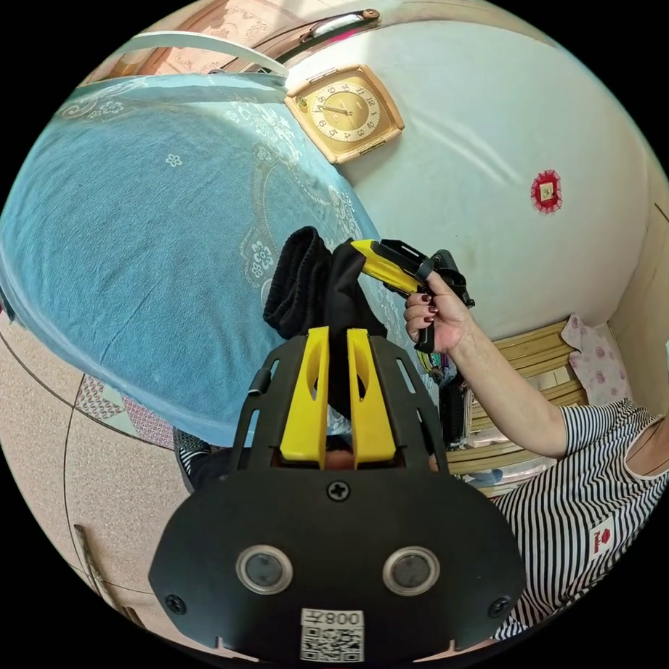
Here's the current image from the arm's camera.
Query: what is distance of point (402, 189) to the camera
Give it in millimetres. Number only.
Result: 1055
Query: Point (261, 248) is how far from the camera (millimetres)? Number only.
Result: 340
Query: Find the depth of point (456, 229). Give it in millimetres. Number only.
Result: 1208
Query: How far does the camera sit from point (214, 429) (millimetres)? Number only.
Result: 238
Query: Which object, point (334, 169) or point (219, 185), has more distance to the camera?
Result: point (334, 169)
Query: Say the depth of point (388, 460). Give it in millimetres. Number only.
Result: 61
